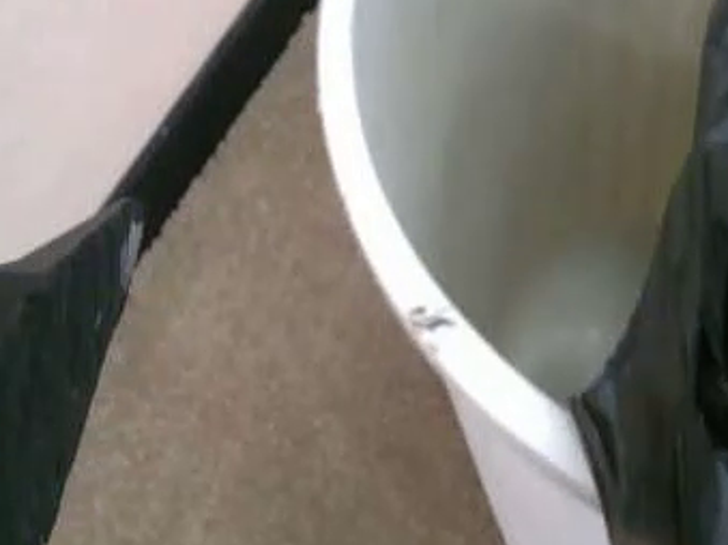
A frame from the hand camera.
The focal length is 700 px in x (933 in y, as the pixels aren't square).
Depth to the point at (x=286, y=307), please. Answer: 20.0 in
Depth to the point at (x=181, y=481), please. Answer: 18.6 in
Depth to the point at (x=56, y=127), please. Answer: 18.1 in
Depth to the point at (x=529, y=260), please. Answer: 17.9 in
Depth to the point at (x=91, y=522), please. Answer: 18.7 in
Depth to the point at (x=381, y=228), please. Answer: 7.2 in
